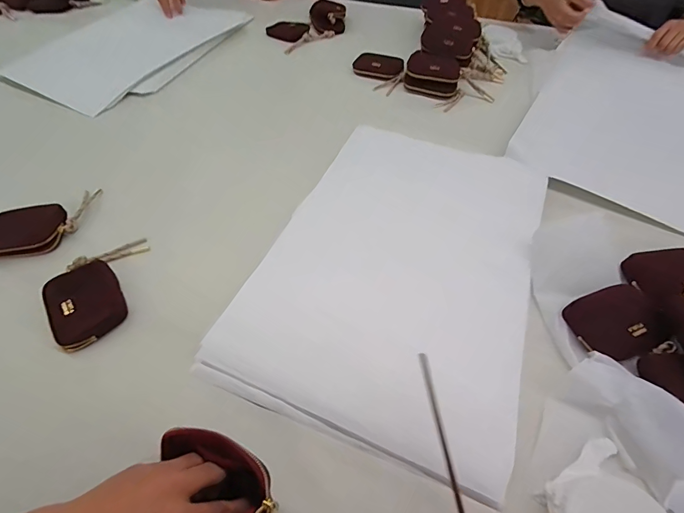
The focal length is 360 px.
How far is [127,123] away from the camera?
83.8 centimetres

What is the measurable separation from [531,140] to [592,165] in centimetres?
10.7

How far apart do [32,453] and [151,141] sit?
1.138m

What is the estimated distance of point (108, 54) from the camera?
1139 millimetres

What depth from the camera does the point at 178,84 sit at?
2.786ft

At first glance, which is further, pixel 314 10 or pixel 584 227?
pixel 314 10

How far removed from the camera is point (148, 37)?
1.225 metres

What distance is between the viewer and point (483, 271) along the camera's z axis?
0.559m

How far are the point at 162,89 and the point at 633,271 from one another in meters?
0.973

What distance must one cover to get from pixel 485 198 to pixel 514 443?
43.5 cm

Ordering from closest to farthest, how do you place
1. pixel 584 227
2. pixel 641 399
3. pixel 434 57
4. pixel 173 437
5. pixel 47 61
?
pixel 173 437 < pixel 641 399 < pixel 584 227 < pixel 434 57 < pixel 47 61

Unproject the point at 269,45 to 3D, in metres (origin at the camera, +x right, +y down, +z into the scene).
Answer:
(-0.194, -0.559, 0.955)

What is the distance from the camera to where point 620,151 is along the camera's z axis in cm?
60.4

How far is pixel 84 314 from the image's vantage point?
18.21 inches

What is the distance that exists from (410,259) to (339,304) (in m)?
0.137

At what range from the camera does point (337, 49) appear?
940 mm

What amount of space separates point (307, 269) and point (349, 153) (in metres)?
0.258

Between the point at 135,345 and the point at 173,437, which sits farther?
the point at 135,345

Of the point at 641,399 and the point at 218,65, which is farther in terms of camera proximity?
the point at 218,65

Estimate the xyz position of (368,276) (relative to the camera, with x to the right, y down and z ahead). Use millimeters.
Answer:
(41, 30, 548)

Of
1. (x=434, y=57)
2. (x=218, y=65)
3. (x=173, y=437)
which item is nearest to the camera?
(x=173, y=437)

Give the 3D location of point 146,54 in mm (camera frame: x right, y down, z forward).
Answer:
(-687, -709, 1265)

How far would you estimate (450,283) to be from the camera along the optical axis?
1.756 ft
